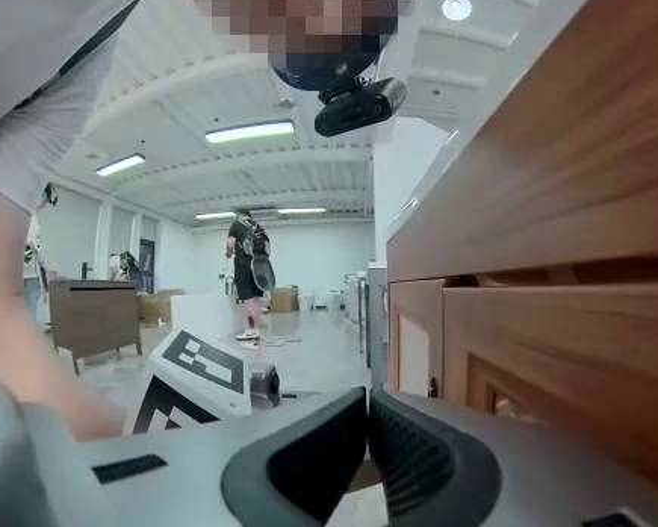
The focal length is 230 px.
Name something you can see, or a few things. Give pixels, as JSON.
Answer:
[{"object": "person", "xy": [247, 271]}]

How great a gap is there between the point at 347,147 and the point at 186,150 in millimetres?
2776

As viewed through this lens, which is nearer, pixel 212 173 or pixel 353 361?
pixel 353 361

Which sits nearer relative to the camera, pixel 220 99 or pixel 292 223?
pixel 220 99

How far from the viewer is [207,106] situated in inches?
101.49

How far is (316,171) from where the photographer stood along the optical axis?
4.542 m

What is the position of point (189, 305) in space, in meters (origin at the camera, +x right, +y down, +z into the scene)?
(-2.032, 0.580, 3.106)

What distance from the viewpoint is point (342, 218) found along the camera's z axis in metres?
6.052

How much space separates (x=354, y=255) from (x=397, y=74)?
14.421 ft

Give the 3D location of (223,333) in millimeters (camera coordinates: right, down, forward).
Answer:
(-1576, 1013, 3196)

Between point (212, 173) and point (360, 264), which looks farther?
point (360, 264)

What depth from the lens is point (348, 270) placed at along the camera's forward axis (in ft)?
19.546

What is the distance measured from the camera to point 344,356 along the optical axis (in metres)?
2.262

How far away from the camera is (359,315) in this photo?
298.6 cm

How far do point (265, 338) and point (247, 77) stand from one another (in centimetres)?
322.0

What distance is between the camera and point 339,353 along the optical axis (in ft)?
7.737

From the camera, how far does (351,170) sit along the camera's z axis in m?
4.454

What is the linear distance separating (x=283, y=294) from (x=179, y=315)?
310.6 centimetres
